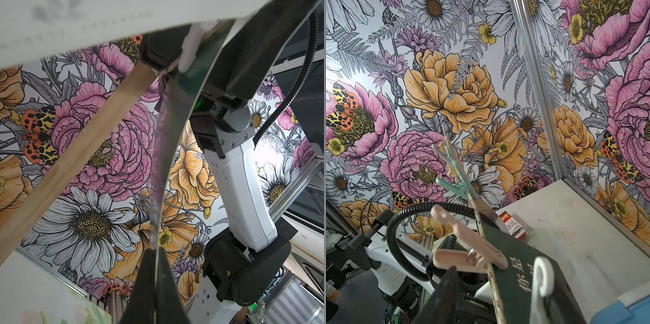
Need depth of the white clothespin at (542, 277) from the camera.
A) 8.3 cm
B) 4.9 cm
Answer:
A) 8.3 cm
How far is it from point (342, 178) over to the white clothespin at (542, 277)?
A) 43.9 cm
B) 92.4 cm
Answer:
B) 92.4 cm
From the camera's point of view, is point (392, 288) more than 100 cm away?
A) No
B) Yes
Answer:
A) No
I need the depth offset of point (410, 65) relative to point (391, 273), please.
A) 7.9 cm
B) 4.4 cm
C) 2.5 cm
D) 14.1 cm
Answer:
D) 14.1 cm
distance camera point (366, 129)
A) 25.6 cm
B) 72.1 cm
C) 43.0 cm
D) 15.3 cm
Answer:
B) 72.1 cm
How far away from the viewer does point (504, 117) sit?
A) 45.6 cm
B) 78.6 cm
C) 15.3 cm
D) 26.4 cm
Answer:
B) 78.6 cm
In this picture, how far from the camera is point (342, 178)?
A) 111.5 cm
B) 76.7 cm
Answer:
B) 76.7 cm
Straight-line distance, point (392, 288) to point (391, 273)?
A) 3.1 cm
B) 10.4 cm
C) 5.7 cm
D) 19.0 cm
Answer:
C) 5.7 cm
